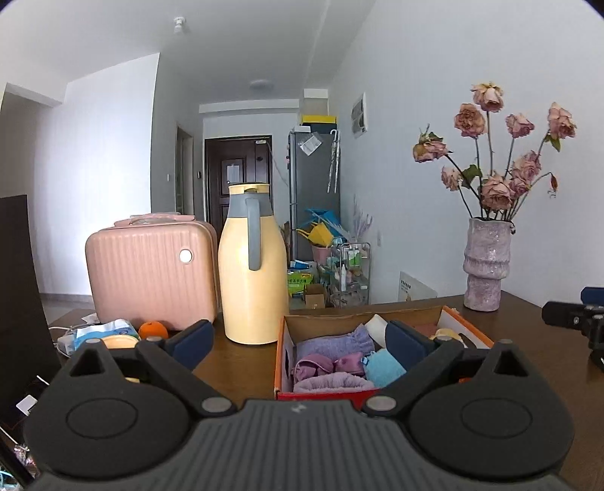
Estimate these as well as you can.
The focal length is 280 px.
**If I'm looking through this camera, how far away is the surface at (x=304, y=366) in feet? Reply in plain English.**
That's 1.2 feet.

**Depth ordering question: the surface at (x=134, y=374) in front of the surface at (x=514, y=230) relative to the camera?**
Yep.

**Give the depth of the surface at (x=149, y=135) relative to the camera. Measure in feet. Reply in plain English.**
Maybe 7.6 feet.

**In three-dimensional space, how far apart are the surface at (x=514, y=230) and the surface at (x=134, y=374) in feet? Reply in plain English.**
Close to 2.6 feet.

**Where along the depth axis is the surface at (x=268, y=71), counting from the camera in feet? Reply in plain English.**
About 9.8 feet.

